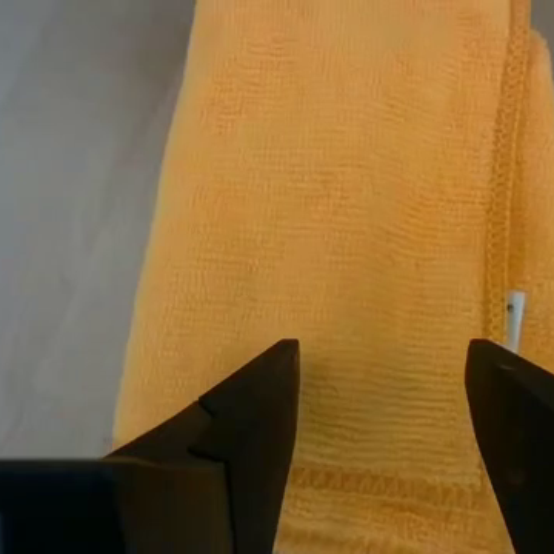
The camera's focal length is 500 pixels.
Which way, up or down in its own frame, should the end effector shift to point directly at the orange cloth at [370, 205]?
It's up.
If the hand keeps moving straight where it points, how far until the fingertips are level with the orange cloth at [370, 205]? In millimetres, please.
About 31 millimetres, forward only.
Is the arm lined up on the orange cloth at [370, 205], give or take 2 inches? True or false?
true
